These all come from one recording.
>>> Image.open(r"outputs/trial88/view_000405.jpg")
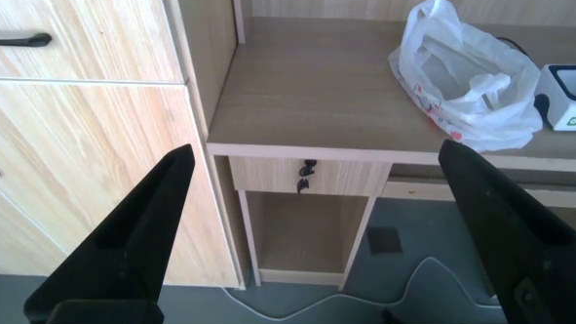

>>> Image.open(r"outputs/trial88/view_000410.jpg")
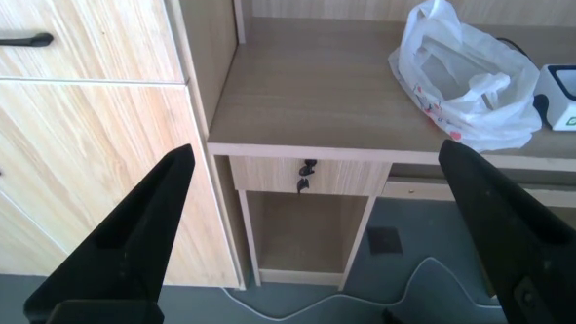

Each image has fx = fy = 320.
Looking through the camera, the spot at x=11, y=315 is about 91.5 centimetres away.
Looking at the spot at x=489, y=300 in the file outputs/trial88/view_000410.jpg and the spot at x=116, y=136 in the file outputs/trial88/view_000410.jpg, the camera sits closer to the spot at x=116, y=136 in the file outputs/trial88/view_000410.jpg.
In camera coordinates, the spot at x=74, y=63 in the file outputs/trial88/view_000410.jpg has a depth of 40.1 centimetres.
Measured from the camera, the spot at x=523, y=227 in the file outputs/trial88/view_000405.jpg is 8.3 centimetres away.
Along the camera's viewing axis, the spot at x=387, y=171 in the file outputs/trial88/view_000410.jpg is 55.1 centimetres out.
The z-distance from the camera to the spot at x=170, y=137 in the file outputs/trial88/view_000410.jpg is 49.0 centimetres.
